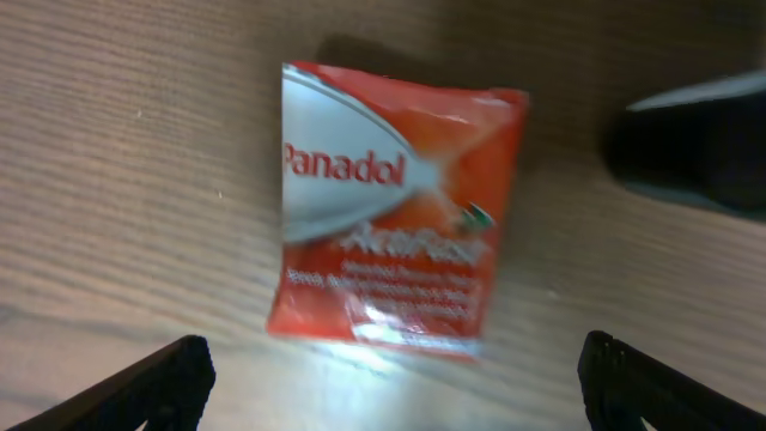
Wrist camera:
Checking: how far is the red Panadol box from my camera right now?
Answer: Roughly 112 mm
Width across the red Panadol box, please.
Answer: Roughly 64 mm
